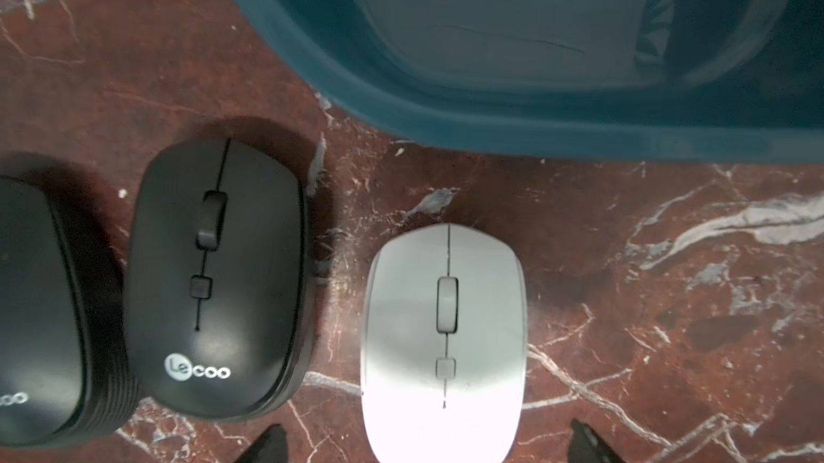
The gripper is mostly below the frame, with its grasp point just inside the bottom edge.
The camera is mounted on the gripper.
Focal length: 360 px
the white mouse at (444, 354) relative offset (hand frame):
0.005 meters to the right, 0.003 meters up, 0.028 meters forward
